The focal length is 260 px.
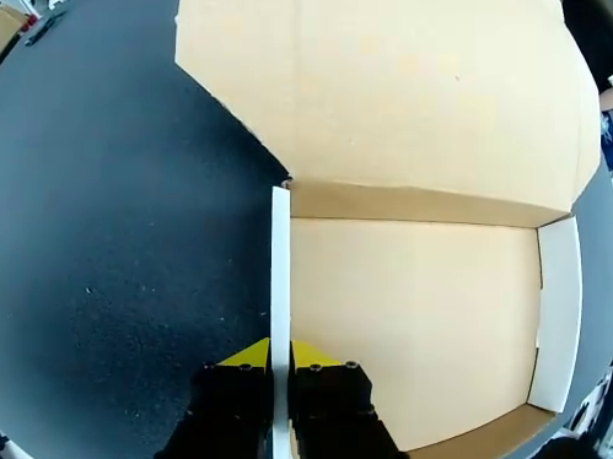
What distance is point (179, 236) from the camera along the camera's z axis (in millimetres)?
113

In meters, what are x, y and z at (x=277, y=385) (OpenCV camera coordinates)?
(-0.010, 0.059, 0.084)

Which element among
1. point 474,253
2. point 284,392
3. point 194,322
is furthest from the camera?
point 474,253

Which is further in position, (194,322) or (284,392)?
(194,322)

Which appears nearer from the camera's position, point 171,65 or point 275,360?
point 275,360

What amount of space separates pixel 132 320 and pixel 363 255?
0.118 m

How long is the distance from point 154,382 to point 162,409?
1.6cm

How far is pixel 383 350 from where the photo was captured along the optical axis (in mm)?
109

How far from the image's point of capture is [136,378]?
0.096 meters

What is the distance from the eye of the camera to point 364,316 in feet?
0.362

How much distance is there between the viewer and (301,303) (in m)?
0.110

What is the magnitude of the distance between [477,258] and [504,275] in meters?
0.028

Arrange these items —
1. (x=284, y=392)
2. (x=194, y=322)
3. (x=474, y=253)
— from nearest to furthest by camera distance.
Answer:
(x=284, y=392), (x=194, y=322), (x=474, y=253)

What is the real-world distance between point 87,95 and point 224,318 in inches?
7.62

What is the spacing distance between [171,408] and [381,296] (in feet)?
0.392

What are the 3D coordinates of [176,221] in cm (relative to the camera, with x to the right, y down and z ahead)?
(-6.3, -0.5, 11.5)

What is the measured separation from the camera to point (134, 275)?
10.7cm

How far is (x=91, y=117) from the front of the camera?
0.396 ft

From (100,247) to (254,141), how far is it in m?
0.101

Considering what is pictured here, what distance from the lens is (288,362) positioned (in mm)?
88

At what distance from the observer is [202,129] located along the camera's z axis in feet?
0.412

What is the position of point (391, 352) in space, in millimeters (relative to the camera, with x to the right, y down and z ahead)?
(42, 58, 109)

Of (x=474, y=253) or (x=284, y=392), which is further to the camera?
(x=474, y=253)
